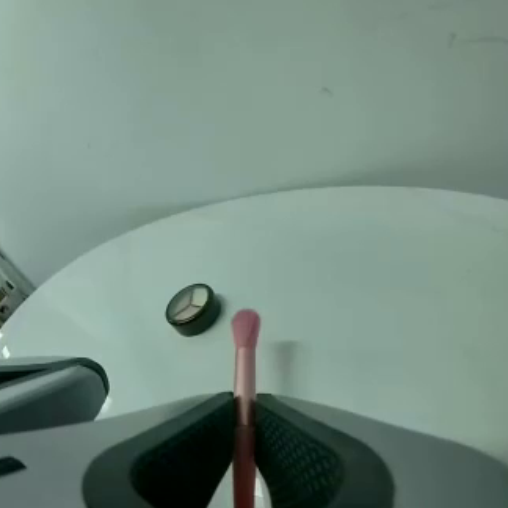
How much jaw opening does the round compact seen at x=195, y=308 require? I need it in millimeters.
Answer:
45 mm
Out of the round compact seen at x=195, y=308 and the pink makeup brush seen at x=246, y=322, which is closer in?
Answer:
the pink makeup brush
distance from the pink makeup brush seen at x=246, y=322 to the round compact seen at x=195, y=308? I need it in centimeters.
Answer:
7.7 cm
